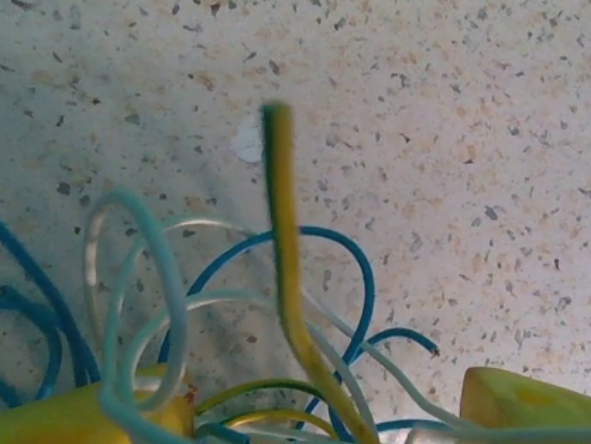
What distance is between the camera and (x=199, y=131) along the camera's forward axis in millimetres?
121

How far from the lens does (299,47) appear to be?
131 millimetres

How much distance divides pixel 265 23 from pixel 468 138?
2.54 inches

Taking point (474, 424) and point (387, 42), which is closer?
point (474, 424)

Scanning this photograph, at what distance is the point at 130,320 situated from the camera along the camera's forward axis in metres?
0.114

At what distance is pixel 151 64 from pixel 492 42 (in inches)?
3.87

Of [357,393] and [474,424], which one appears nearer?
[474,424]

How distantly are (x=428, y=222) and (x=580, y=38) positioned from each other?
0.086m

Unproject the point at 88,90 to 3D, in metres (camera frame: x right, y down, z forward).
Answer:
(-0.042, -0.027, 0.112)

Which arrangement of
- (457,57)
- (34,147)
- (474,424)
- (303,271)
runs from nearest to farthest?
(474,424)
(34,147)
(303,271)
(457,57)

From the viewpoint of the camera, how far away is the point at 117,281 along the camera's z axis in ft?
0.369

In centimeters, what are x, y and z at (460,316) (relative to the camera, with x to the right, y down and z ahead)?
(4.4, 2.5, 14.7)

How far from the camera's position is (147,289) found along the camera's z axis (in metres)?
0.116

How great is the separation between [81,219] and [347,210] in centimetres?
6.0

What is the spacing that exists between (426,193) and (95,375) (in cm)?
9.0

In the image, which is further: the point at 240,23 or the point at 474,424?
the point at 240,23

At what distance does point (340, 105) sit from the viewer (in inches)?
5.32

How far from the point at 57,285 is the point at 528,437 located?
3.43 inches

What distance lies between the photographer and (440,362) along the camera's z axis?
14.4 centimetres

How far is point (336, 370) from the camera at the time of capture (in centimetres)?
12.5

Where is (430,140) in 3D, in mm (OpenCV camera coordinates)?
(36, -22, 145)

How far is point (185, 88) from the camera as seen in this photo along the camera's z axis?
4.73 inches

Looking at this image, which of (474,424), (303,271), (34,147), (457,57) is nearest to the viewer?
(474,424)
